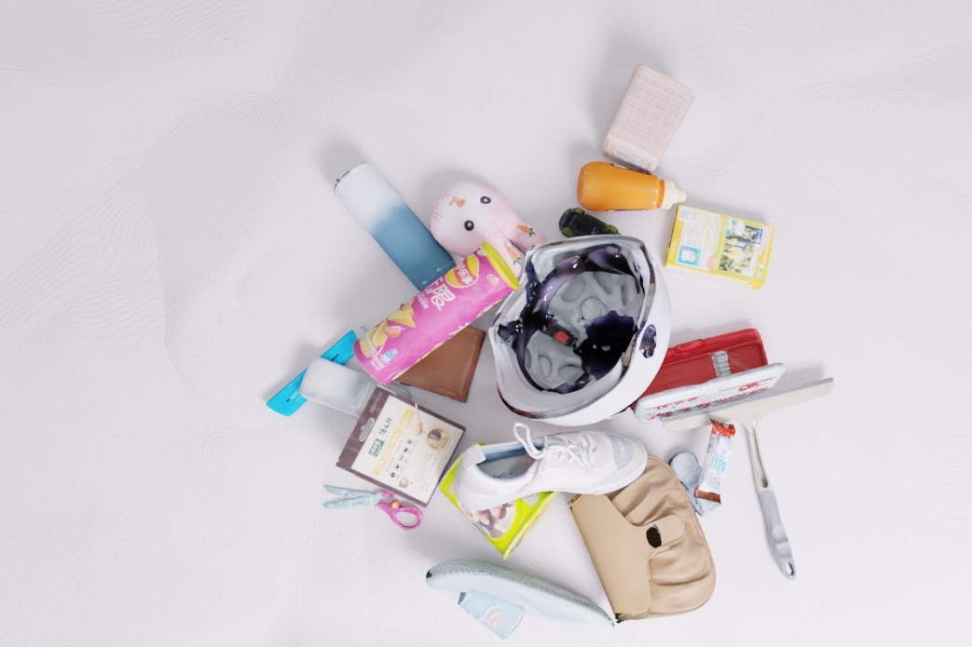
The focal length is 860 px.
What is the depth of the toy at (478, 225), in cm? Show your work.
Edges: (435, 203), (523, 261)
True span across the view ≈ 13.9 cm
Span in the image = sqrt((523 - 435)^2 + (261 - 203)^2) = 105 px
Depth = focal length * true span / span in the image = 860 * 13.9 / 105 = 113.8 cm
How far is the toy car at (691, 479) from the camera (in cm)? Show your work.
Edges: (677, 452), (711, 511)
True span across the view ≈ 9.0 cm
Span in the image = sqrt((711 - 677)^2 + (511 - 452)^2) = 68 px
Depth = focal length * true span / span in the image = 860 * 9.0 / 68 = 113.8 cm
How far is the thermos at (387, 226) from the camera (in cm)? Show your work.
Edges: (346, 171), (438, 278)
True span across the view ≈ 18.5 cm
Span in the image = sqrt((438 - 346)^2 + (278 - 171)^2) = 141 px
Depth = focal length * true span / span in the image = 860 * 18.5 / 141 = 112.8 cm
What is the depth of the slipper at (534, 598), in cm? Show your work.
Edges: (425, 573), (604, 636)
True span across the view ≈ 23.5 cm
Span in the image = sqrt((604 - 425)^2 + (636 - 573)^2) = 190 px
Depth = focal length * true span / span in the image = 860 * 23.5 / 190 = 106.4 cm
